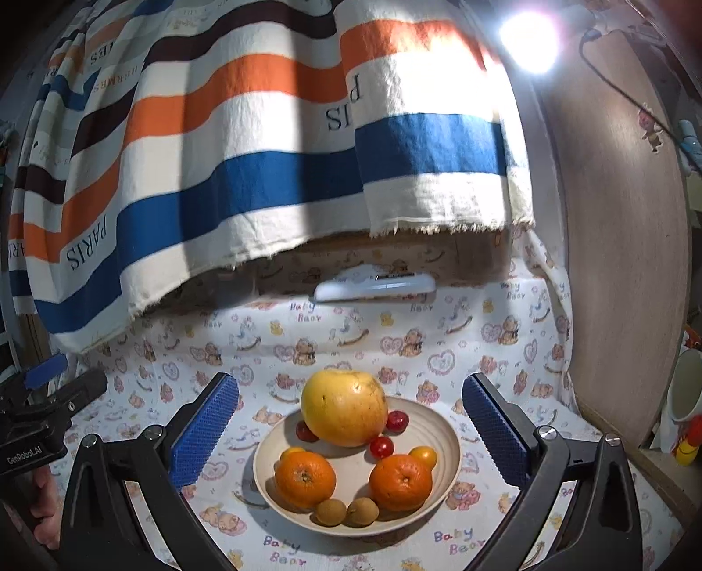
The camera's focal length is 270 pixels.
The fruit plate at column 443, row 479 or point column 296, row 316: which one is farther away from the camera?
Point column 296, row 316

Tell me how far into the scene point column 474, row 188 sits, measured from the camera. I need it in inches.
Approx. 8.8 inches

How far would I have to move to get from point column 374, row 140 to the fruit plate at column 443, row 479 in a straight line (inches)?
Approx. 12.6 inches

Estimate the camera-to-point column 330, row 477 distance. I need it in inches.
Approx. 7.0 inches

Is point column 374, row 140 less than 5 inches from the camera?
No

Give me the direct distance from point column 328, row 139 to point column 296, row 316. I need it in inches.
Approx. 9.2 inches

